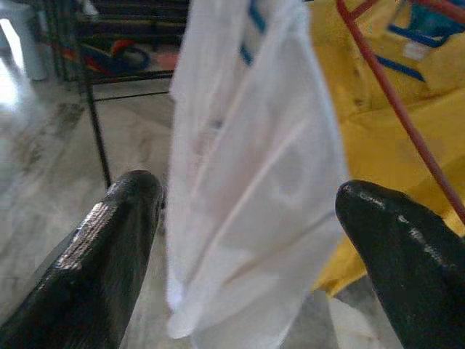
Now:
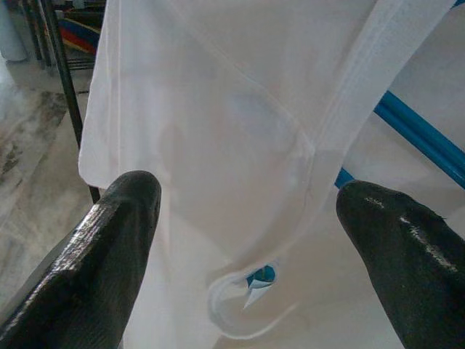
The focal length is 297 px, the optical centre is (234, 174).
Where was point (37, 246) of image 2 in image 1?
[57, 220]
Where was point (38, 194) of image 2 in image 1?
[57, 181]
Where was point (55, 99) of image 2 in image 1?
[71, 109]
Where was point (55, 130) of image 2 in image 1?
[71, 132]
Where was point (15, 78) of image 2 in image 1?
[38, 93]
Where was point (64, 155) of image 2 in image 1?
[79, 150]
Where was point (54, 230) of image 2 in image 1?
[71, 208]
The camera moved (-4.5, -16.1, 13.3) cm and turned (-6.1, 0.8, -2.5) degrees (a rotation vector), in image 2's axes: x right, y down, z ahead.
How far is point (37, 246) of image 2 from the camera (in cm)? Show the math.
In image 1: (57, 220)
Lens distortion: small
Without the rotation = (57, 220) rotated by (6.1, -0.8, 2.5) degrees = (52, 180)
Parallax in y = 180 - 246 = -66 px
Pixels from centre = 180 - 174 = 6 px
Depth = (focal length * move down - pixels from centre * move ahead) / parallax = (297 * (-16.1) - 6 * 13.3) / (-66) = (-4781.7 - 79.8) / (-66) = -4861.5 / (-66) = 73.7 cm
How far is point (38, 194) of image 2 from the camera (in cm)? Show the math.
In image 1: (57, 181)
Lens distortion: small
Without the rotation = (57, 181) rotated by (6.1, -0.8, 2.5) degrees = (51, 141)
Parallax in y = 141 - 194 = -53 px
Pixels from centre = 141 - 174 = -33 px
Depth = (focal length * move down - pixels from centre * move ahead) / parallax = (297 * (-16.1) - (-33) * 13.3) / (-53) = (-4781.7 - (-438.9)) / (-53) = -4342.8 / (-53) = 81.9 cm
